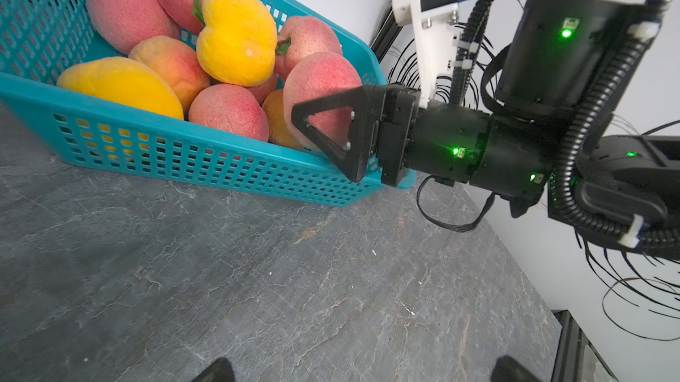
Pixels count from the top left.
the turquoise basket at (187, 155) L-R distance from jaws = 5.6 in to the left
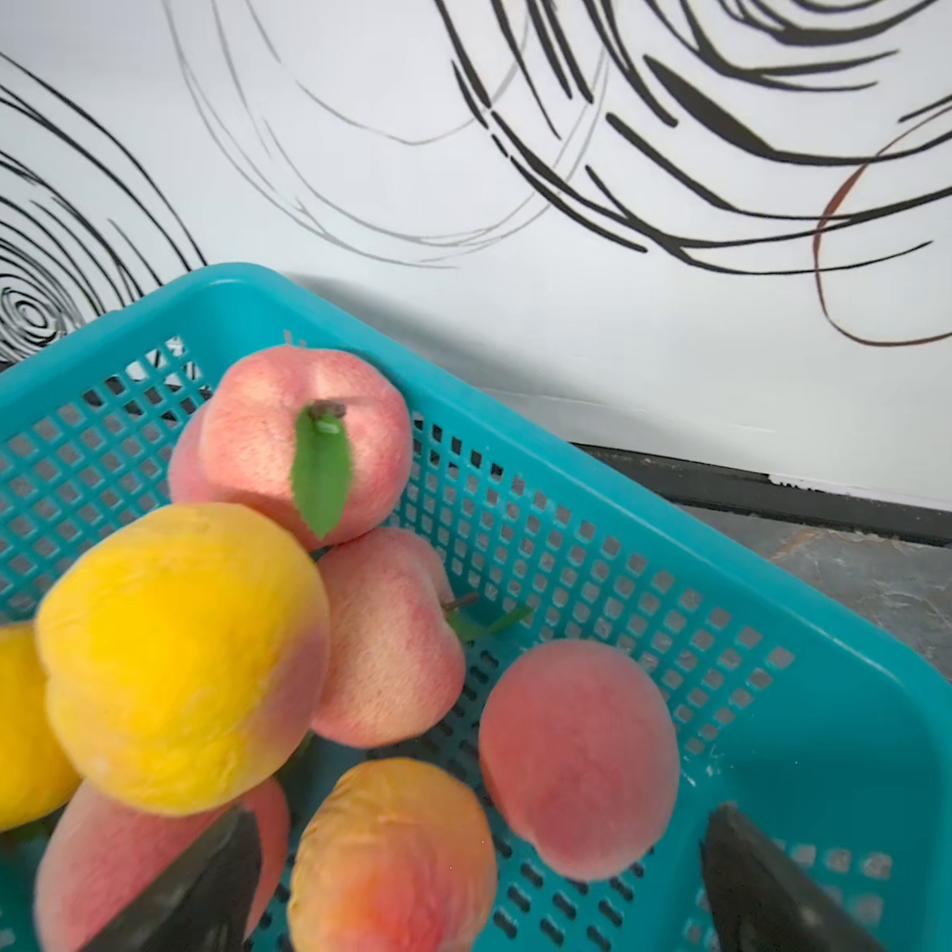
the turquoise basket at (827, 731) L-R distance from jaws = 4.5 in to the right
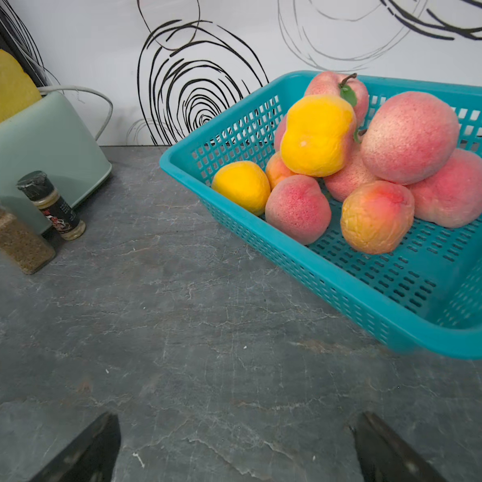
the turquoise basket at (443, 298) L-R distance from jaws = 7.4 in to the right
